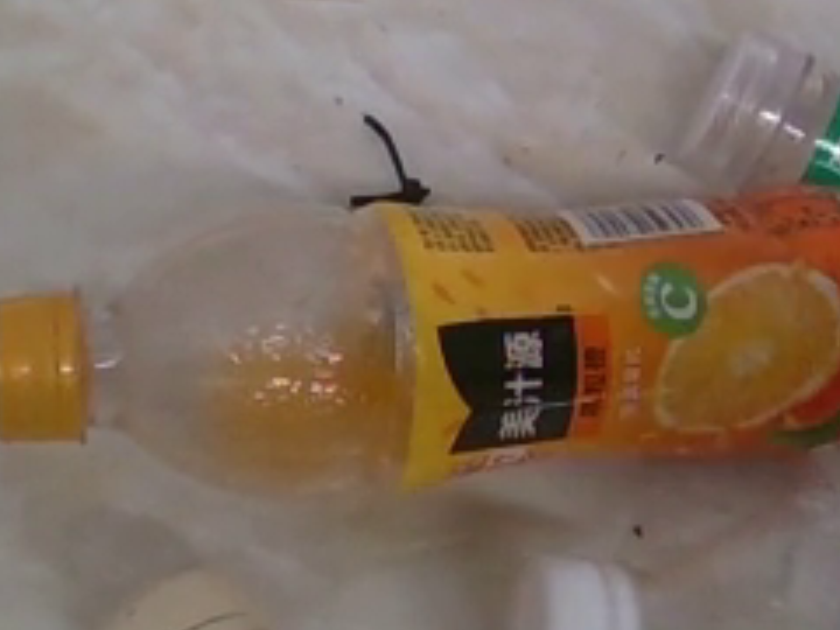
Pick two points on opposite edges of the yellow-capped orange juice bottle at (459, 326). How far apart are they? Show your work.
Physical span ≈ 5.4 cm
Endpoints: (455, 212), (466, 471)
Span in pixels = √((466 - 455)² + (471 - 212)²) = 259 px
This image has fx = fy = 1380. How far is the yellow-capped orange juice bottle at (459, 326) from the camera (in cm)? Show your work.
Distance from the camera = focal length · physical span / span in pixels = 1380 · 5.4 / 259 = 28.8 cm
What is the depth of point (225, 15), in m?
0.38
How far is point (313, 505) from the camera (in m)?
0.32
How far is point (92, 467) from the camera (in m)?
0.31
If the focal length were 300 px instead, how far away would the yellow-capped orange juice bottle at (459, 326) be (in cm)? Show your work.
Distance from the camera = focal length · physical span / span in pixels = 300 · 5.4 / 259 = 6.3 cm
